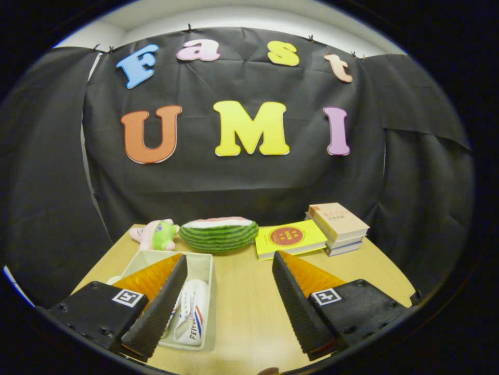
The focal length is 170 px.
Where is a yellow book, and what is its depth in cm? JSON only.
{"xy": [289, 238], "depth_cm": 58.0}
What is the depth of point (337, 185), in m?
0.799
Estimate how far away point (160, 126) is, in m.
0.693
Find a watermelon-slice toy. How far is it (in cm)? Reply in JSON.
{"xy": [219, 234], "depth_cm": 52.3}
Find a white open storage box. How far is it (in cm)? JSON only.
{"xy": [205, 263], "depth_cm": 33.9}
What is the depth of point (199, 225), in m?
0.535
